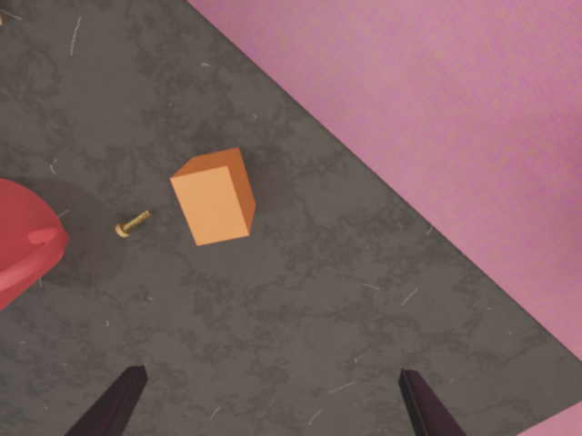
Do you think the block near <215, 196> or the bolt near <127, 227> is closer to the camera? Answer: block
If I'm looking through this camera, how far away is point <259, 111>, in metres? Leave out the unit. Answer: 0.215
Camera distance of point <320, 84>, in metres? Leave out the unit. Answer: 0.759
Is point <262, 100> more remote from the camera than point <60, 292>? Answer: No
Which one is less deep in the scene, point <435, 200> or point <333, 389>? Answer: point <333, 389>
